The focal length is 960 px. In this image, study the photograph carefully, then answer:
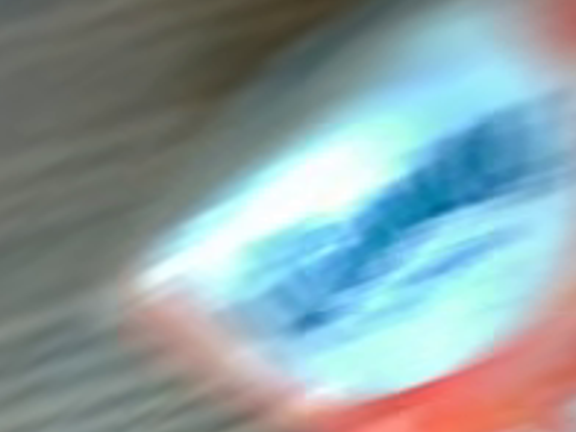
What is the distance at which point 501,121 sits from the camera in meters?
0.084

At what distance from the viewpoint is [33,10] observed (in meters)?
0.100

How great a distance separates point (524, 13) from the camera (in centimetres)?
8.3

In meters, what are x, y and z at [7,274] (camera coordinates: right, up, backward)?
(-0.031, -0.007, -0.116)

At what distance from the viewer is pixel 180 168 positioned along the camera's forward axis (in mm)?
106

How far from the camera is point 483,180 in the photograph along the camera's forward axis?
85 millimetres

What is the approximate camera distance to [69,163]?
0.354 feet

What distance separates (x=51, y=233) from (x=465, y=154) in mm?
50

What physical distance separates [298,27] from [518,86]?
2.4 centimetres

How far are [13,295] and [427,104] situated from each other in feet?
0.187

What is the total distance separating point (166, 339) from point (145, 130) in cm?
2.7

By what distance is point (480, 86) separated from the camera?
8.4cm

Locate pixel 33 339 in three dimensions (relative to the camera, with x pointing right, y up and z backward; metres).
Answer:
(-0.029, -0.015, -0.121)

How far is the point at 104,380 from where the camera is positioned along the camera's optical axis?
12.3 cm

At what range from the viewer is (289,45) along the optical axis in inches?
3.84

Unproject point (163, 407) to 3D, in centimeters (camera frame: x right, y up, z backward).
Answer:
(-1.5, -2.4, -12.4)
